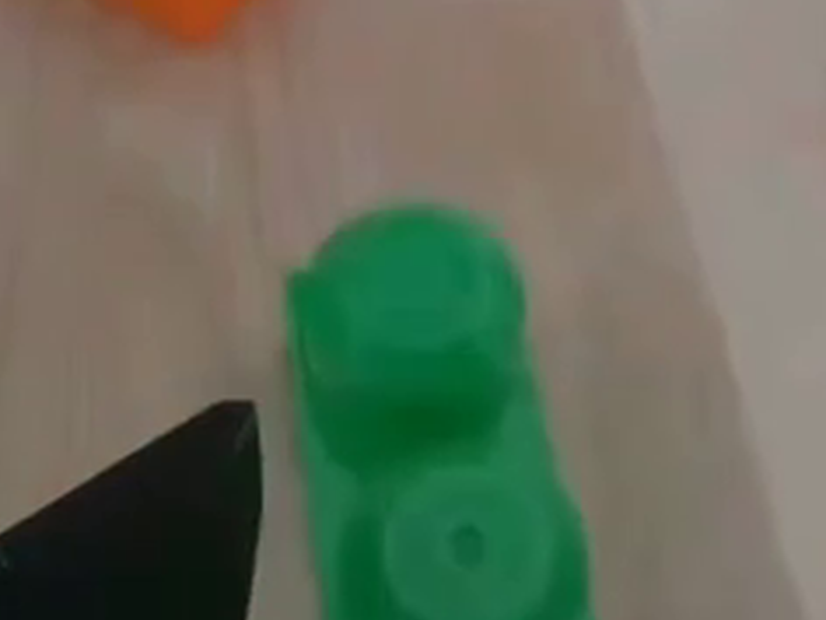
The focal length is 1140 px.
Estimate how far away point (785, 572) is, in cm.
15.1
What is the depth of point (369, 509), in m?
0.122
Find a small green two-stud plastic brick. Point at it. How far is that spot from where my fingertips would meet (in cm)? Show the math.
Where the fingertips would meet: pixel (552, 449), depth ≈ 10.9 cm
Small green two-stud plastic brick: pixel (435, 492), depth ≈ 11.7 cm
Ahead = object depth - fingertip depth = 11.7 - 10.9 = 0.8 cm
Right of the fingertips ≈ -1.1 cm
Down from the fingertips ≈ 0.6 cm
Total distance = √(ahead² + right² + down²) = √(0.8² + (-1.1)² + 0.6²) = 1.5 cm
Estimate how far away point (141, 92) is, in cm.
18.8
